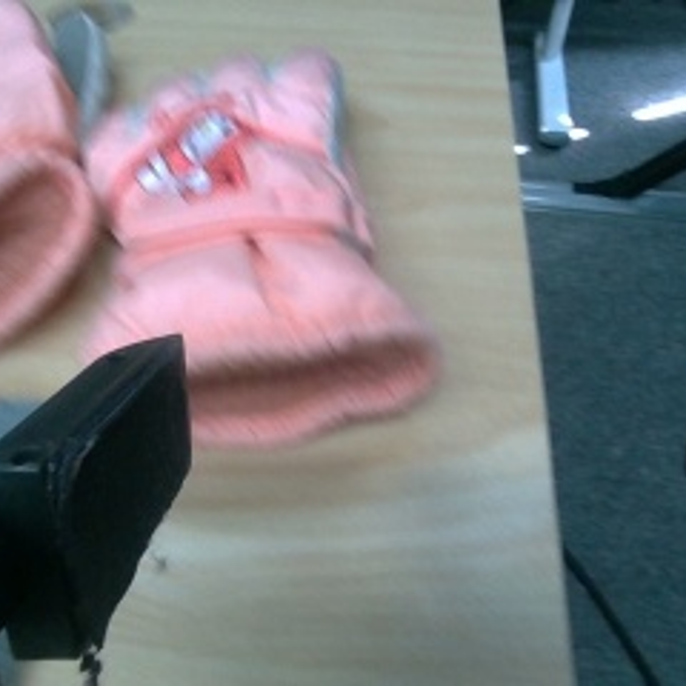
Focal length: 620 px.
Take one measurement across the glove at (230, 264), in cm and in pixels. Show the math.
Physical size: about 8.0 cm
Opposite edges: (103, 309), (364, 217)
Size in pixels = sqrt((364 - 103)^2 + (309 - 217)^2) = 277 px
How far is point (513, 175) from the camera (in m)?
0.279
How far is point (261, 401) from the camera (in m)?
0.181
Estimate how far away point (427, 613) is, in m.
0.158
